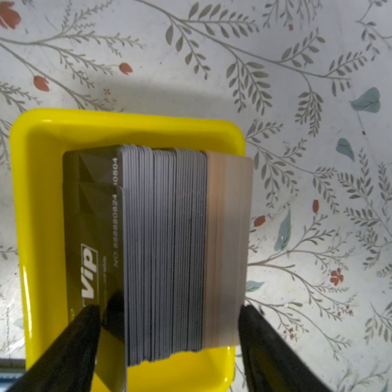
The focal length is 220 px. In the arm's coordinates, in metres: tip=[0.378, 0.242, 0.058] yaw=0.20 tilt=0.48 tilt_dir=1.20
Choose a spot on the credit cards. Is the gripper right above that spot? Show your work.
Credit cards: pixel (164, 237)
Going straight down, the gripper lands at: (174, 318)
Error right in the picture ≈ -0.006 m
Error up in the picture ≈ 0.034 m
Picture right, in the arm's axes = (cos(yaw), sin(yaw)) = (cos(0.20), sin(0.20)) = (0.980, 0.199)
Picture up, in the arm's axes = (-sin(yaw), cos(yaw)) = (-0.199, 0.980)
Move = error right × picture right + error up × picture up = -0.006 × (0.980, 0.199) + 0.034 × (-0.199, 0.980) = (-0.013, 0.032) m
Goal = tip + move = (0.378, 0.242) + (-0.013, 0.032) = (0.365, 0.274) m
Distance to move = √((-0.013)² + 0.032²) = 0.035 m
Lined up (within 0.02 m)? 0.035 ≥ 0.02, so no
